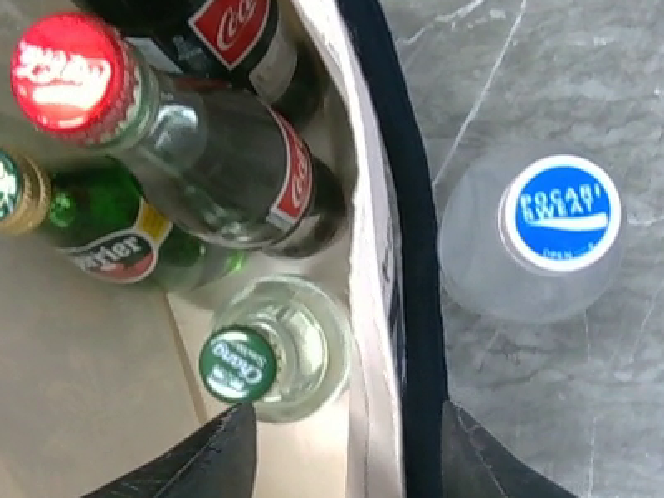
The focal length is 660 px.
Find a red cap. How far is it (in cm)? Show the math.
Position in the image: (77, 82)
Endpoints: (18, 42), (130, 111)
Size in the image = sqrt((130 - 18)^2 + (111 - 42)^2) = 132 px
Real size: about 2.7 cm
Depth = focal length * real size / size in the image = 660 * 2.7 / 132 = 13.5 cm
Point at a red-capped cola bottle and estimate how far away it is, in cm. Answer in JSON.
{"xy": [195, 7], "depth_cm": 21.1}
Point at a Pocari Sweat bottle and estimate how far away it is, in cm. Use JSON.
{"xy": [533, 214], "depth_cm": 16.9}
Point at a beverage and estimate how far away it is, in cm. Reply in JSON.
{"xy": [224, 168], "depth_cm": 20.3}
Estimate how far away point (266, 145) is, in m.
0.22
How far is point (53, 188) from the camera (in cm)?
22.5
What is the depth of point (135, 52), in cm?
14.7
